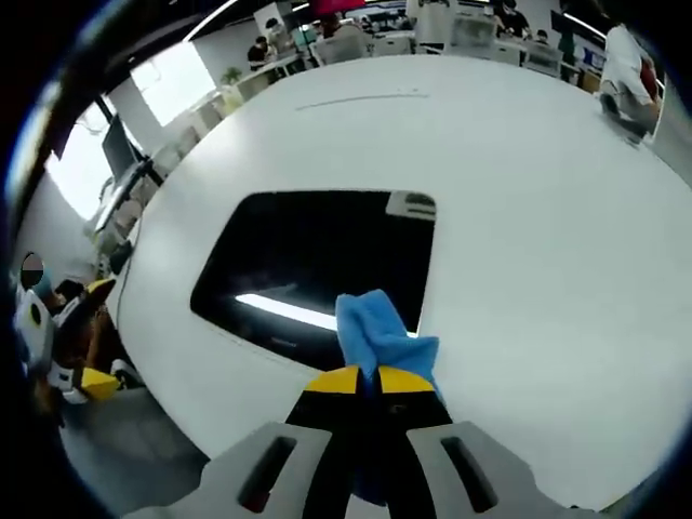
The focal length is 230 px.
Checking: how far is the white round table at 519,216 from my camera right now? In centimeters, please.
~16.5 centimeters
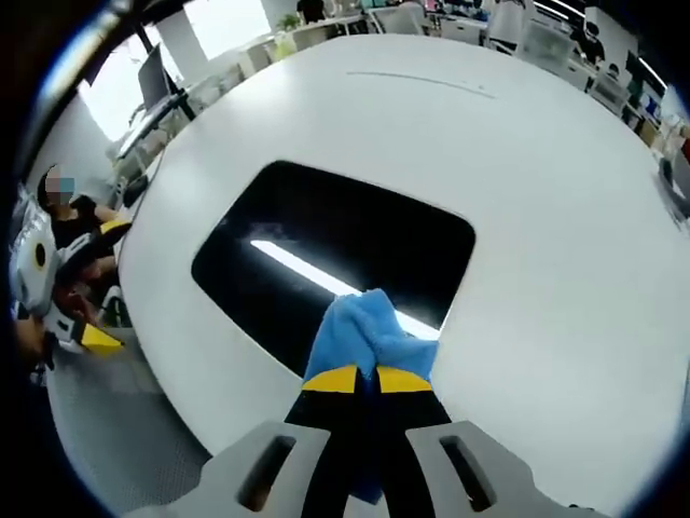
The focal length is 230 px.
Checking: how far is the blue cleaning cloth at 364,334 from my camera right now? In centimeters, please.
~11.9 centimeters
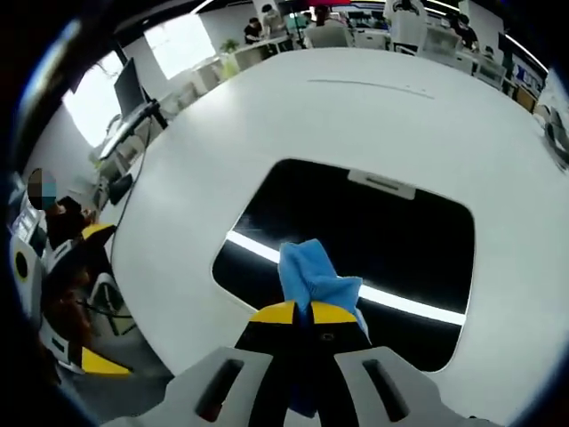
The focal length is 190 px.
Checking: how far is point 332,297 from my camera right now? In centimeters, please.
~10.9 centimeters
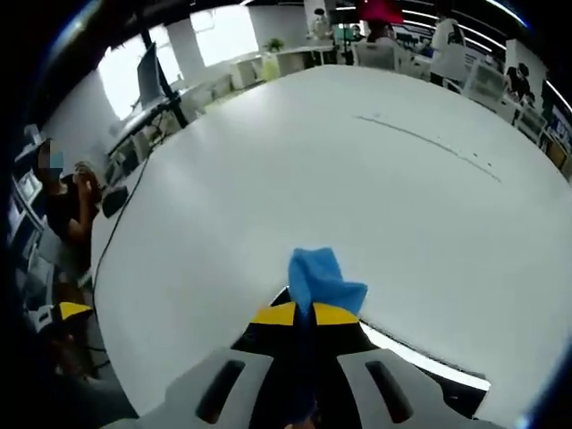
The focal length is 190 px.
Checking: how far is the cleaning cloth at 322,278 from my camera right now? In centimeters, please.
~11.2 centimeters
